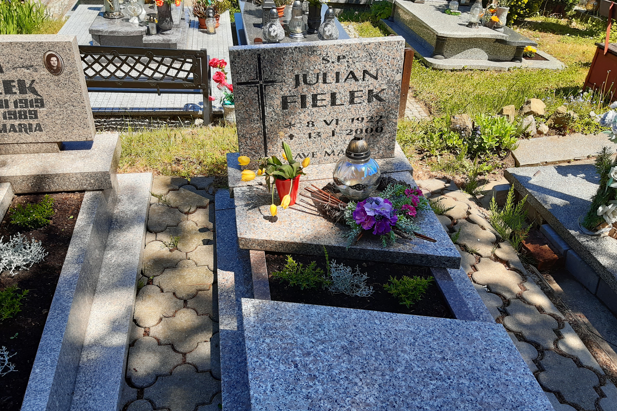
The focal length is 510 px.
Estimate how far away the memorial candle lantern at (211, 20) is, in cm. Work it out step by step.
Endpoints: (208, 6), (211, 34)
Real span ≈ 25.0 cm
Span in the image = √((211 - 208)² + (34 - 6)²) = 28 px
Depth = focal length · real span / span in the image = 510 · 25.0 / 28 = 455.4 cm
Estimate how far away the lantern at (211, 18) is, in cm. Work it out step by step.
Endpoints: (210, 5), (210, 34)
Real span ≈ 25.4 cm
Span in the image = 34 - 5 = 29 px
Depth = focal length · real span / span in the image = 510 · 25.4 / 29 = 446.7 cm
